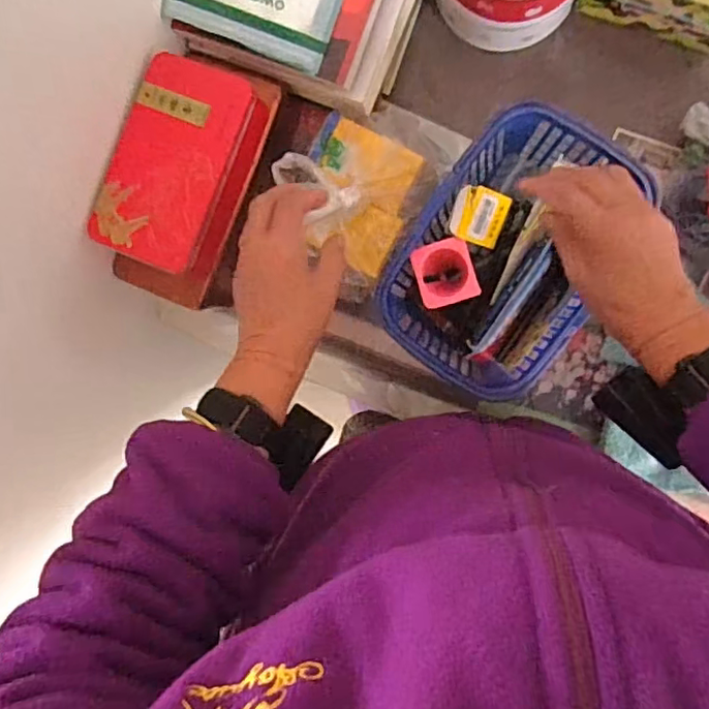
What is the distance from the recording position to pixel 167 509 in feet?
1.099

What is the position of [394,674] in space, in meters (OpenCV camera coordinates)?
(0.013, 0.103, 0.194)

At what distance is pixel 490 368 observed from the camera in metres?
0.571

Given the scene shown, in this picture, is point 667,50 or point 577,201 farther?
point 667,50

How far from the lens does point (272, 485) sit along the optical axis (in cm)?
38.0

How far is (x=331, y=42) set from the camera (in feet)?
1.617

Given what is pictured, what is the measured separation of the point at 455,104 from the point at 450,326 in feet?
0.742

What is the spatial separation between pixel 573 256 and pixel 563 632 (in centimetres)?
28.5

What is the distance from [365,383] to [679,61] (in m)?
0.428

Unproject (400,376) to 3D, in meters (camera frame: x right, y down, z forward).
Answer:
(0.047, 0.023, 0.622)

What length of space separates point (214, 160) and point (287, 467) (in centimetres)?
25.7

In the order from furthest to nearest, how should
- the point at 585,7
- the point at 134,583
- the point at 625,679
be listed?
the point at 585,7
the point at 134,583
the point at 625,679

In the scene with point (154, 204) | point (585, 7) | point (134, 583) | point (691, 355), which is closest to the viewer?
point (134, 583)

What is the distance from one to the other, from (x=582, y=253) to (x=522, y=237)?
0.114 metres

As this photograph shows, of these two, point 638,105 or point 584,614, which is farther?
point 638,105

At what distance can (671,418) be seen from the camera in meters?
0.382

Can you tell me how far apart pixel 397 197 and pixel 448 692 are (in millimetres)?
438

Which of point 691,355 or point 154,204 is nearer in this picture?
point 691,355

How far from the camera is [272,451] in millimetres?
405

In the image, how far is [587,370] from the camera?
598 mm

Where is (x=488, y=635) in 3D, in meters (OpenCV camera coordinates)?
(0.041, 0.086, 0.186)

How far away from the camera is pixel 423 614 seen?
8.06 inches

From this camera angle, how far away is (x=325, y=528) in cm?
37.4
